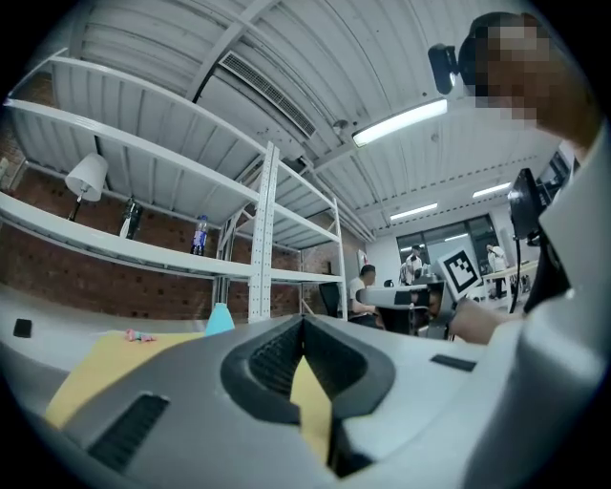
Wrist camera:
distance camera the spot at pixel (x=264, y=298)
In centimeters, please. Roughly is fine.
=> The camera is 68 centimeters from the spot at pixel (x=264, y=298).
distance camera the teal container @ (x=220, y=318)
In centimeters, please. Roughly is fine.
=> The camera is 27 centimeters from the teal container @ (x=220, y=318).
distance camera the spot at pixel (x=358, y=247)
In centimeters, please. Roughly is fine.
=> The camera is 430 centimeters from the spot at pixel (x=358, y=247).
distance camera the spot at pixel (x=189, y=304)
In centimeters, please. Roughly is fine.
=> The camera is 85 centimeters from the spot at pixel (x=189, y=304).
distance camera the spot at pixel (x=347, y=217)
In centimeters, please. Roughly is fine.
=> The camera is 327 centimeters from the spot at pixel (x=347, y=217).
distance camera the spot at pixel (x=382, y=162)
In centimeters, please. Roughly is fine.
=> The camera is 211 centimeters from the spot at pixel (x=382, y=162).
